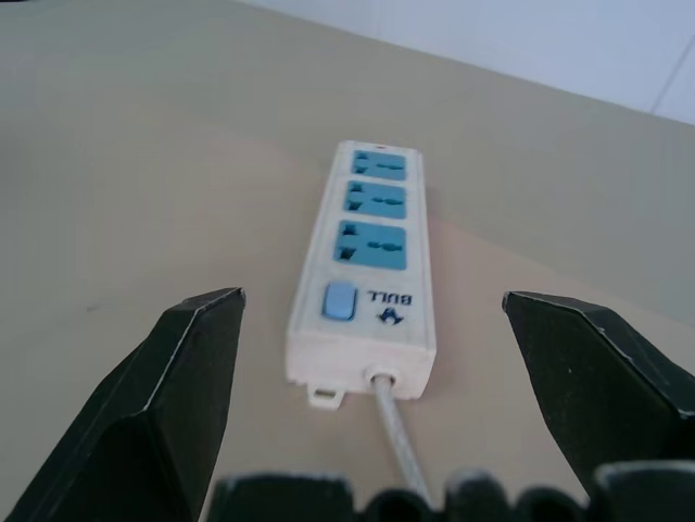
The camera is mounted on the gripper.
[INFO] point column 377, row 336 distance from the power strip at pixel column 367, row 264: 1.7 in
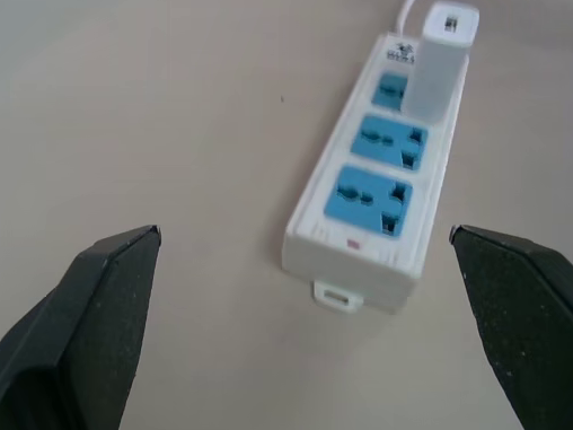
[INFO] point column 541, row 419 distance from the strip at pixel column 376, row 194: 5.2 in
